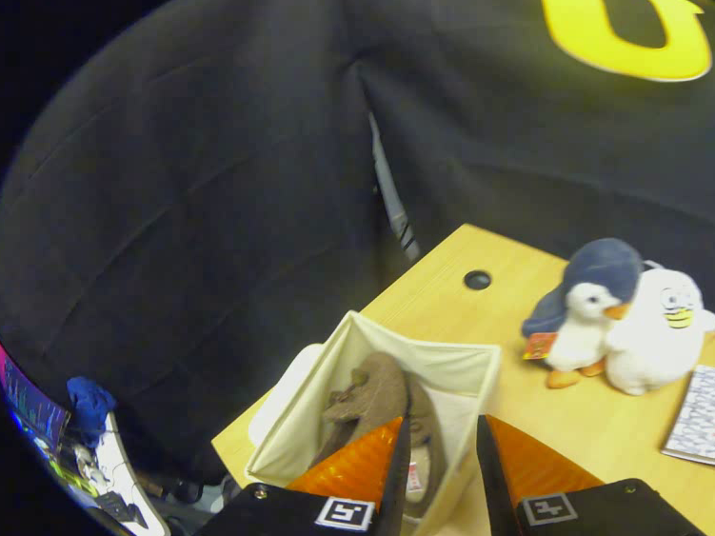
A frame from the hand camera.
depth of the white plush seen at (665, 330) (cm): 19.8
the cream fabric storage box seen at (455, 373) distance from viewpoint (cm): 31.3
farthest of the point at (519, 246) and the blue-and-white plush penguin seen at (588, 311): point at (519, 246)
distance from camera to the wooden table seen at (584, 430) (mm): 258
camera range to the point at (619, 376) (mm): 254
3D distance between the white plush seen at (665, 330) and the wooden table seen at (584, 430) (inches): 7.4
